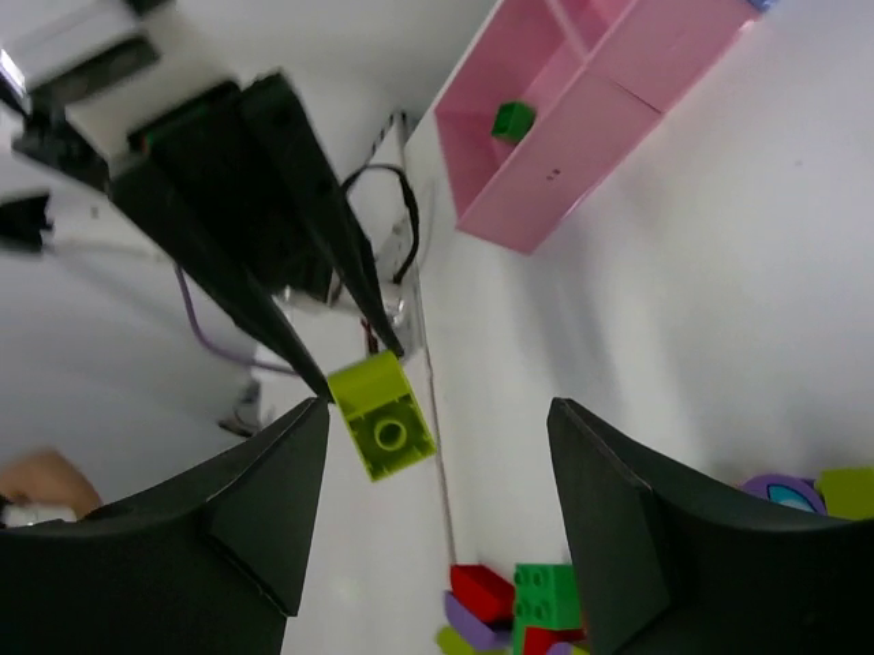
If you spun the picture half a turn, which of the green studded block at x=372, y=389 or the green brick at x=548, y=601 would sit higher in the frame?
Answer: the green brick
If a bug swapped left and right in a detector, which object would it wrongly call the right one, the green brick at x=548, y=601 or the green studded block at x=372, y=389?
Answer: the green studded block
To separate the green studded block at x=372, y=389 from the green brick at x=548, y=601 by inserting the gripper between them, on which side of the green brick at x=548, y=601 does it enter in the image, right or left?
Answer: left
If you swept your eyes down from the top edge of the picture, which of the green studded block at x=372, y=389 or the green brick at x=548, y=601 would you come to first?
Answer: the green studded block
